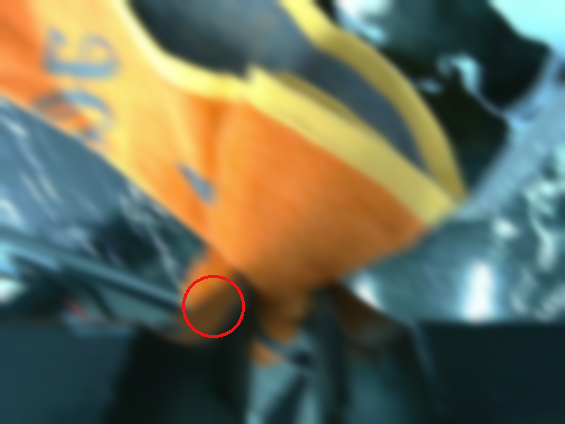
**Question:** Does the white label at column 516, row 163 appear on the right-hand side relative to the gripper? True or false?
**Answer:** True

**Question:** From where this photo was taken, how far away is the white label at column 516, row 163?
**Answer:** Roughly 11.2 centimetres

